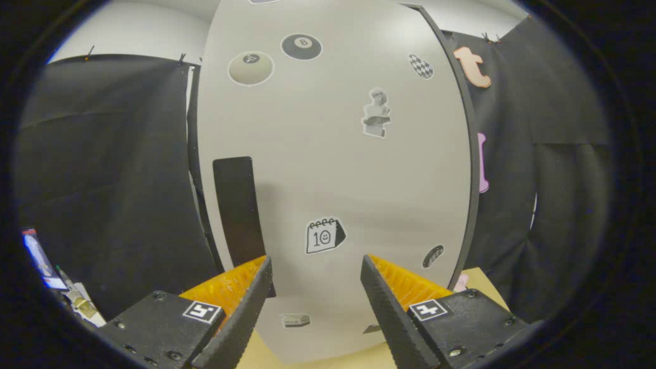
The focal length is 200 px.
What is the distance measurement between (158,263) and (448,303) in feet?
3.44

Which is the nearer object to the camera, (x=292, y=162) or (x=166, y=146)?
(x=292, y=162)

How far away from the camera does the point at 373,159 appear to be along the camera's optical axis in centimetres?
21.6

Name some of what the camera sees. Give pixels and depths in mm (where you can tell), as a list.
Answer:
- black rectangular handle strip (238, 202)
- black eight-ball (302, 46)
- pale ball (251, 67): 163 mm
- calendar sticker (324, 235): 208 mm

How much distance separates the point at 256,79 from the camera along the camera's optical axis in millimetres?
167

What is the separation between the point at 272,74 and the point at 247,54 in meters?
0.04

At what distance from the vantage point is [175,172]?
776 mm

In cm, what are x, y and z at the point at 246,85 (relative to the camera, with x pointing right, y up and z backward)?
(-7.8, 11.2, -16.5)

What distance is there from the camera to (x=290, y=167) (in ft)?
0.62

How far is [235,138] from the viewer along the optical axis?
169 mm

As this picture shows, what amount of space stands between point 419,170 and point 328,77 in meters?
0.17

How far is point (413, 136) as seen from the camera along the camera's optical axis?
0.23 meters

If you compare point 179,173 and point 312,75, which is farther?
point 179,173

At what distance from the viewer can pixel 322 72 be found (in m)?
0.19

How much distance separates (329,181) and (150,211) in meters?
0.90

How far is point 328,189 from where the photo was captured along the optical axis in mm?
204

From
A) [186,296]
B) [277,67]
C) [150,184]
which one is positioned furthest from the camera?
[150,184]

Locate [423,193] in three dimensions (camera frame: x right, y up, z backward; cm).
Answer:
(12.5, -1.3, -24.4)
